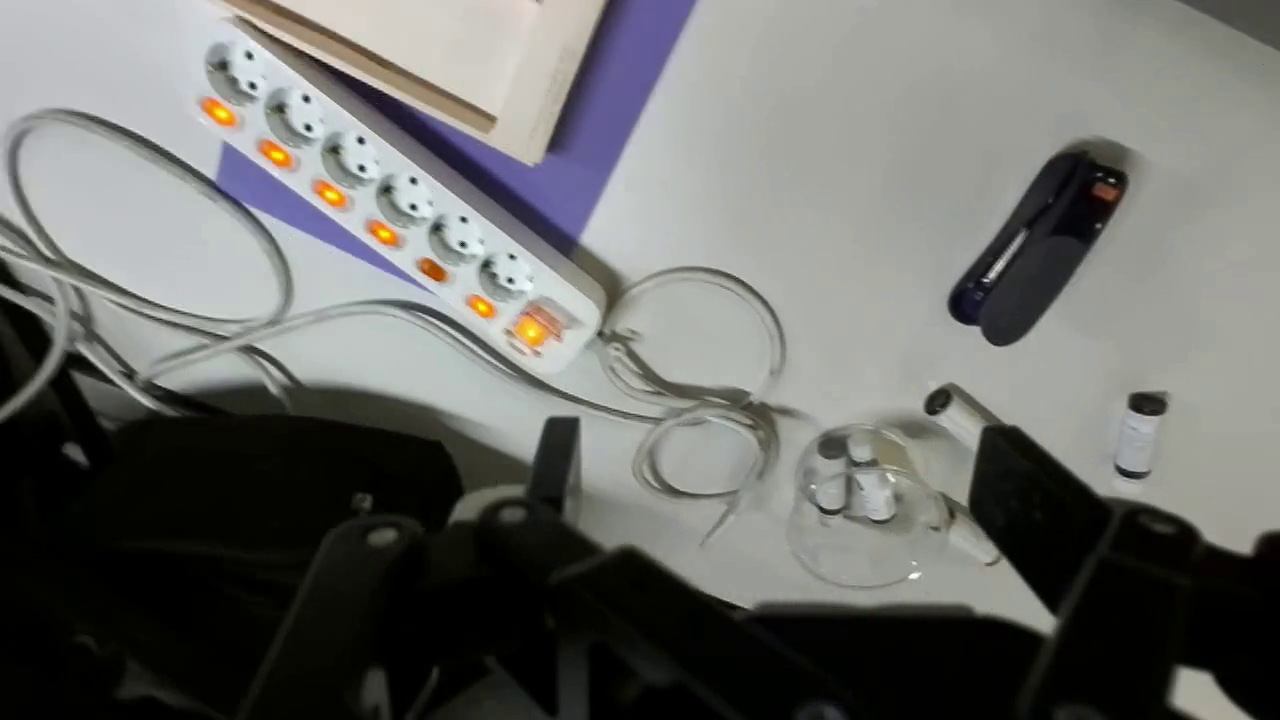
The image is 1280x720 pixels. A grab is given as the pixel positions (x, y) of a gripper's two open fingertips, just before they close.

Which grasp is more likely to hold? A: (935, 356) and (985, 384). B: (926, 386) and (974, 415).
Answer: B

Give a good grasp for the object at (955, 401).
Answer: [[923, 389], [972, 420]]

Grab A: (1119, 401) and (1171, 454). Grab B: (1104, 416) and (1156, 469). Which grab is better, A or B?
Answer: B

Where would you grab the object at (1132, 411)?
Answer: [[1100, 441], [1162, 440]]

